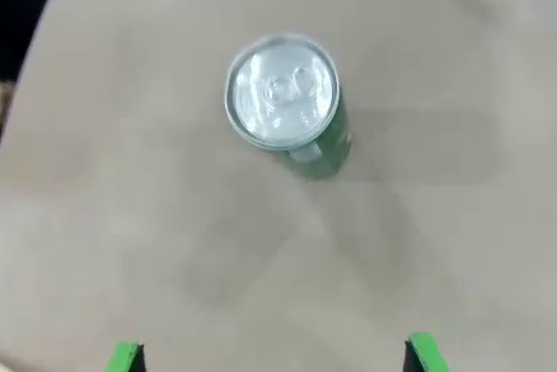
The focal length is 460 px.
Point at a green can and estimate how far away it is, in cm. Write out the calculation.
Position in the image: (284, 100)
Opposite edges: (268, 151), (320, 47)
Size in pixels = sqrt((320 - 268)^2 + (151 - 47)^2) = 116 px
Physical size ≈ 5.3 cm
Depth = focal length * physical size / size in pixels = 460 * 5.3 / 116 = 21.0 cm
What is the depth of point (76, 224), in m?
0.370
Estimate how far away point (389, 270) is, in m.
0.309
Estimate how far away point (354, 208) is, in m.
0.317
